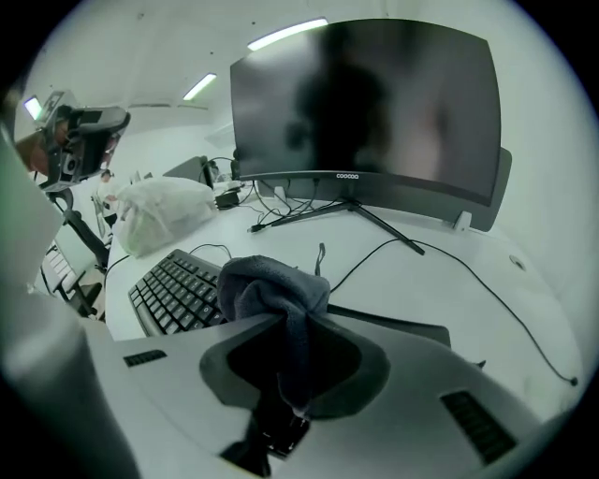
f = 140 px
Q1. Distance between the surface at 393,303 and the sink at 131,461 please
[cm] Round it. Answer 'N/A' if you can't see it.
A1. N/A

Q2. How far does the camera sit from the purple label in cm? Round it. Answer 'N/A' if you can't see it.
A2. N/A

